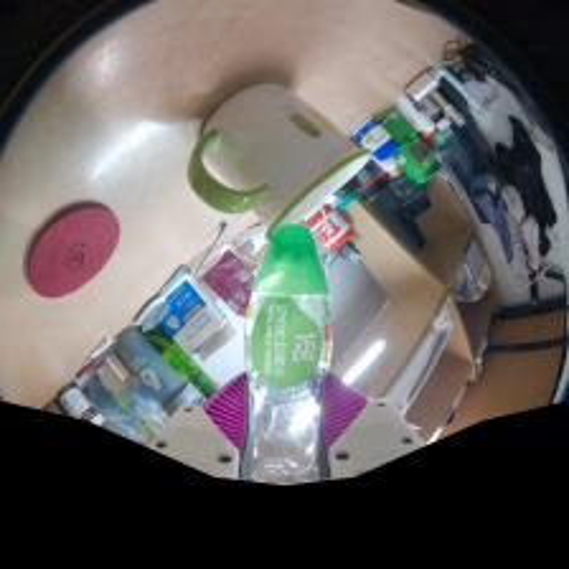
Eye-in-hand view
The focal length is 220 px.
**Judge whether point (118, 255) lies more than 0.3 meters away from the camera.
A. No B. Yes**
A

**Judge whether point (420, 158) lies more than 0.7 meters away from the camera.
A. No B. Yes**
A

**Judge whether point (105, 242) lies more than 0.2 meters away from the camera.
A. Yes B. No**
B

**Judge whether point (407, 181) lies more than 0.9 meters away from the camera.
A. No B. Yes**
A

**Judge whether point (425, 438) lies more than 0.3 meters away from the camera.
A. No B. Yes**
B

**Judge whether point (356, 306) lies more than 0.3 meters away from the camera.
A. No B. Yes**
B

